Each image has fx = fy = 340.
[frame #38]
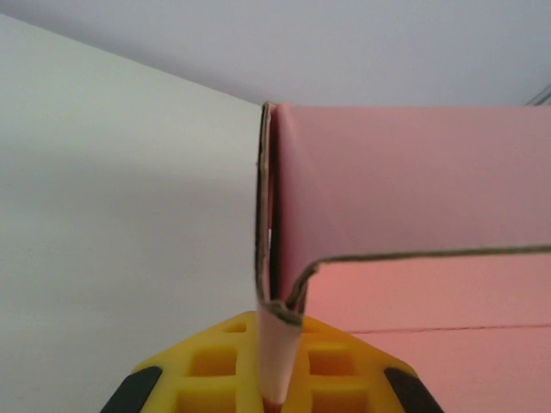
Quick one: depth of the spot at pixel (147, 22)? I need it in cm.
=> ~45.7cm
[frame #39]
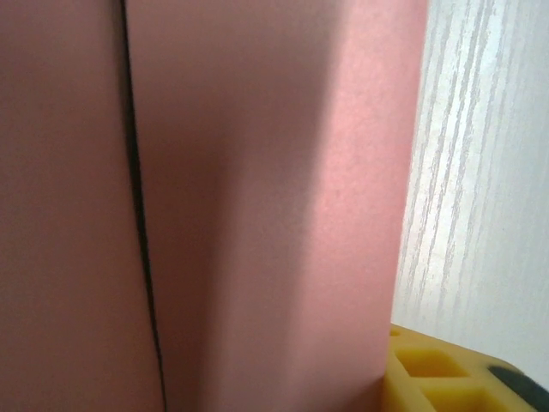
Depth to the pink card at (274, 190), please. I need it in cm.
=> ~5.5cm
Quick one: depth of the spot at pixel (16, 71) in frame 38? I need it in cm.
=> ~34.4cm
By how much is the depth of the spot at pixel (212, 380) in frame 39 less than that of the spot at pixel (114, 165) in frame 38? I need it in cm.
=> 27.5cm
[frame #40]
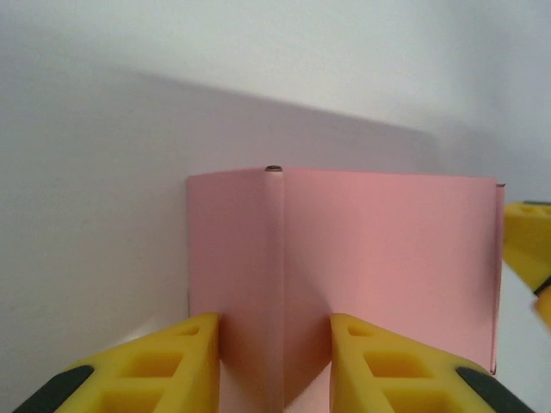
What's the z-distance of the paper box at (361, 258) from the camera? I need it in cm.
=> ~11.3cm
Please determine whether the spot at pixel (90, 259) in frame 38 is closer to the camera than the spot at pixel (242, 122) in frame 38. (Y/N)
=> Y
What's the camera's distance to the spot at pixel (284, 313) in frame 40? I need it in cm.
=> ~8.3cm
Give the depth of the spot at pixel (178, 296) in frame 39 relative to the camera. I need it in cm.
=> ~5.8cm
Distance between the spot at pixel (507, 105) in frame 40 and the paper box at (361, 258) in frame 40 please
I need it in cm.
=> ~29.2cm
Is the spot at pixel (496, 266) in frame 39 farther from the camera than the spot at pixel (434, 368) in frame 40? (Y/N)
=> Y
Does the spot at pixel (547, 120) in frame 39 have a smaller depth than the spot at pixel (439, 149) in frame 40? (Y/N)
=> Y
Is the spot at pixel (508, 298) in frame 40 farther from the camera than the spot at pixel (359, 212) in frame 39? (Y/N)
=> Y
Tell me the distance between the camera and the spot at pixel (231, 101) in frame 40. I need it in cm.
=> ~12.1cm
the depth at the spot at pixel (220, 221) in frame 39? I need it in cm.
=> ~5.6cm
